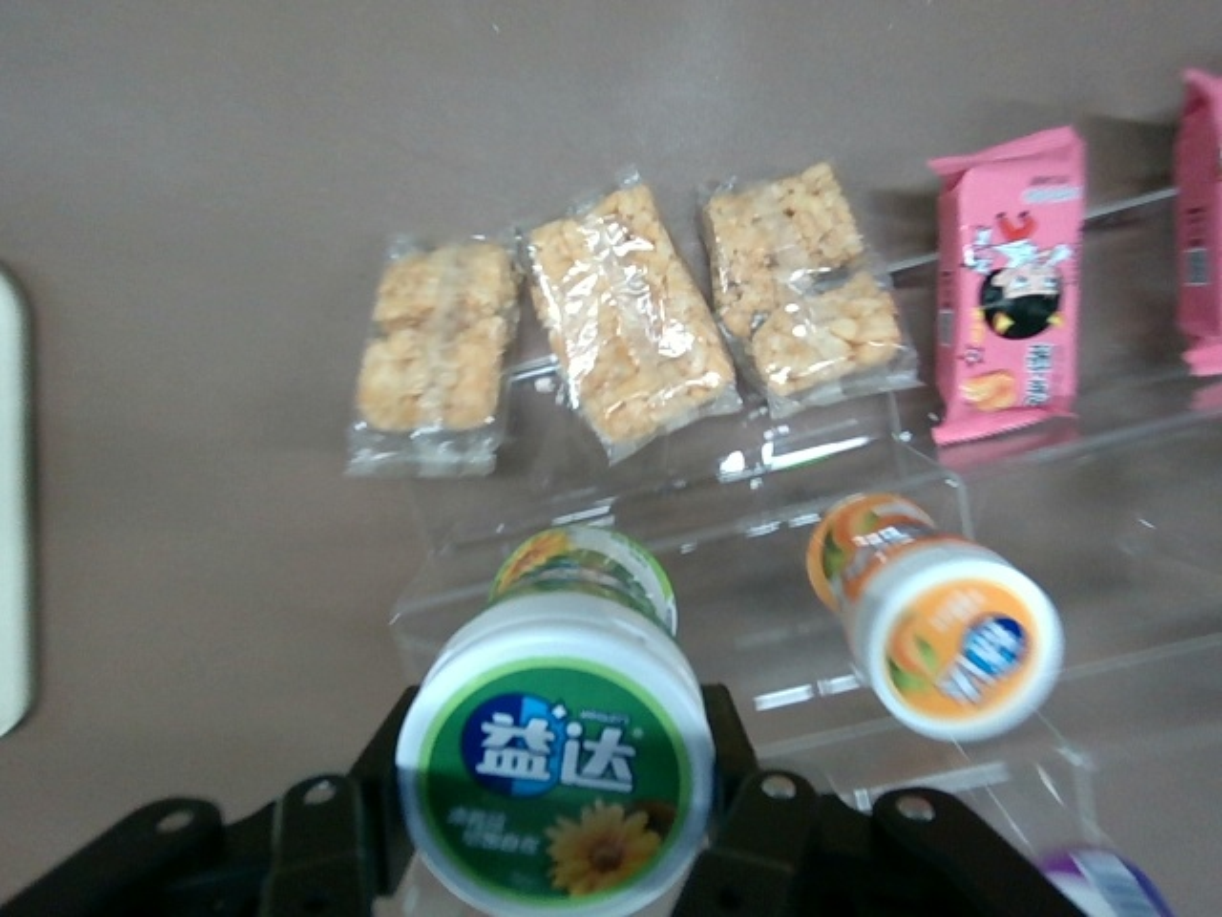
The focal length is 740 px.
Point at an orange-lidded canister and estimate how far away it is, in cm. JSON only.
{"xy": [940, 627], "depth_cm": 20.6}
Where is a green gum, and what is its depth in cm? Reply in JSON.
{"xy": [556, 763], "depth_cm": 12.1}
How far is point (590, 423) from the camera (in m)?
0.33
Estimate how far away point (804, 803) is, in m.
0.10
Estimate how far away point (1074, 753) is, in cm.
39.3
